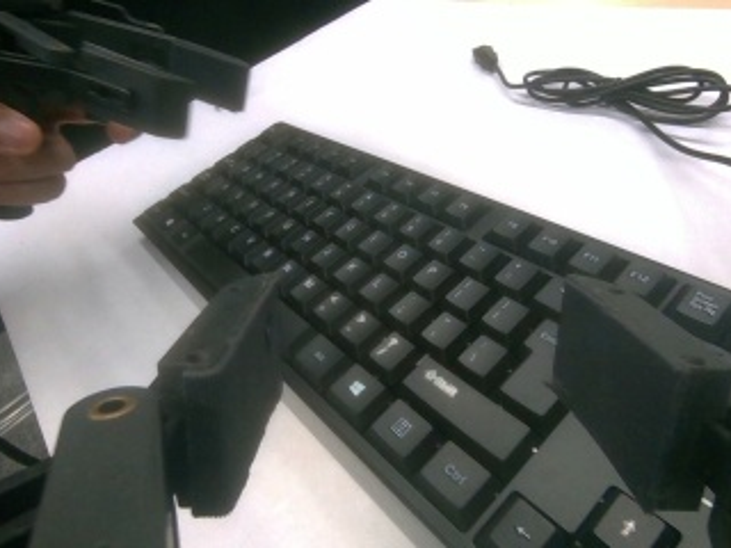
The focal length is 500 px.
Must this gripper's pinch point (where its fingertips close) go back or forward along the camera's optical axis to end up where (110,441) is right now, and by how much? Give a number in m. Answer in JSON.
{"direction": "back", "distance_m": 0.054}

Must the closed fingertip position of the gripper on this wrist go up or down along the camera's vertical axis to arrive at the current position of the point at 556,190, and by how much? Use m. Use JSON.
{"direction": "up", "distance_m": 0.051}

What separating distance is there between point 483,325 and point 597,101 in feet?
0.648

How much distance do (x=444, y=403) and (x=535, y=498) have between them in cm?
4.0

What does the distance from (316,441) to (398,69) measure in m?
0.343

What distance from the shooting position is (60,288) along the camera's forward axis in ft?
1.057

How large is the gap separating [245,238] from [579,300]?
0.211 meters

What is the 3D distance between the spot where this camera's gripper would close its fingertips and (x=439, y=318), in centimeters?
8.3

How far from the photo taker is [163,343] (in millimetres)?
258

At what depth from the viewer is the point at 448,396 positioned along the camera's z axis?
0.169 metres

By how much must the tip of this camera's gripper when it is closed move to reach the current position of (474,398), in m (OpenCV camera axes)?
(0.026, 0.035, 0.053)

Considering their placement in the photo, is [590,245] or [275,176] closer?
[590,245]

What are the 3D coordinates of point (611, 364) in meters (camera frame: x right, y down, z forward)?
(0.040, 0.015, 0.080)

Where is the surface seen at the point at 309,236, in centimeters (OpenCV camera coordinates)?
(-2.8, -1.9, 25.4)

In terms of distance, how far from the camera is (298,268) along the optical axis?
0.787 ft

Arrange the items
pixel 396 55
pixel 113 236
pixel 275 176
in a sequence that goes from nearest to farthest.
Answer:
pixel 275 176 → pixel 113 236 → pixel 396 55

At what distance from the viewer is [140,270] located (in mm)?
312

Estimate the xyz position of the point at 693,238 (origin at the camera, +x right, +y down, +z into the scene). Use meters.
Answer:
(0.143, -0.015, 0.213)

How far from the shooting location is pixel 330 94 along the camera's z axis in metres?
0.433

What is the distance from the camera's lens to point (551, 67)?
36.1 cm

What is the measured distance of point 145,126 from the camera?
0.628 ft

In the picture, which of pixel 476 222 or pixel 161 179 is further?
pixel 161 179

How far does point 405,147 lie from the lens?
1.096 feet

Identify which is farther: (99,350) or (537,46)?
(537,46)

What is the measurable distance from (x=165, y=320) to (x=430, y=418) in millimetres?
167

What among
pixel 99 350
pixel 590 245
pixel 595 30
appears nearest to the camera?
pixel 590 245

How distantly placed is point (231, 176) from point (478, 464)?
0.811 feet
